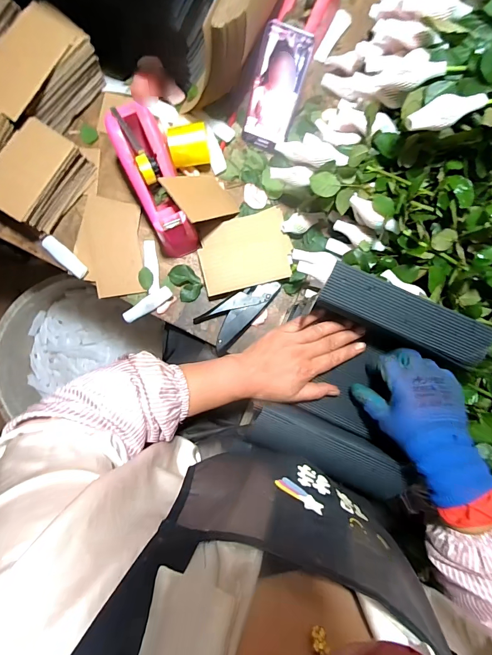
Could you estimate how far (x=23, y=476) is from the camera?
271 millimetres

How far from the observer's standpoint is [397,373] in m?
0.401

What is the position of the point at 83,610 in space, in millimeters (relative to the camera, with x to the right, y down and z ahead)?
(-83, 146, 176)

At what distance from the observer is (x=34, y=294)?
1.000 metres

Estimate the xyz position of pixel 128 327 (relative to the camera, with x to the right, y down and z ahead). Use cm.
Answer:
(-35.8, 0.1, 104.4)

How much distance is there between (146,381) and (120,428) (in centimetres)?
5.5

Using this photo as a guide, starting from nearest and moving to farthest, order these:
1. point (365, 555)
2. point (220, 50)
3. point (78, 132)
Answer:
point (365, 555) → point (220, 50) → point (78, 132)

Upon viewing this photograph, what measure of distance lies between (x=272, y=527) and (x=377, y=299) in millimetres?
269

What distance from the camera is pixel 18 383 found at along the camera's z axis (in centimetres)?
108.6

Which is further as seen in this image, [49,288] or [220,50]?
[49,288]

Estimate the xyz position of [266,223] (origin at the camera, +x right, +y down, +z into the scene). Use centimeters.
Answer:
(3.5, -17.4, 57.0)

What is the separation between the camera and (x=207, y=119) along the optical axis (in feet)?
1.896

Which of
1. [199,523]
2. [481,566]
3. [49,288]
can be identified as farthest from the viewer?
[49,288]

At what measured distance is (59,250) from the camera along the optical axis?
1.824 ft

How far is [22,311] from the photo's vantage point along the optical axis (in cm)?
99.5

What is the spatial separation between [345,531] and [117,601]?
0.648 ft

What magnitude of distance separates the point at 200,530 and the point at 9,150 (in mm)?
566

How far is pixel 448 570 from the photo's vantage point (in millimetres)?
365

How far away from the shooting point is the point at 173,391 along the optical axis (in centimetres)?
39.8

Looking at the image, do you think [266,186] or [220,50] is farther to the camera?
[266,186]

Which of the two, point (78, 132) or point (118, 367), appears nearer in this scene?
point (118, 367)

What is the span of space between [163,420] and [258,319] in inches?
10.25

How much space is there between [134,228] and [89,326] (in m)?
0.588
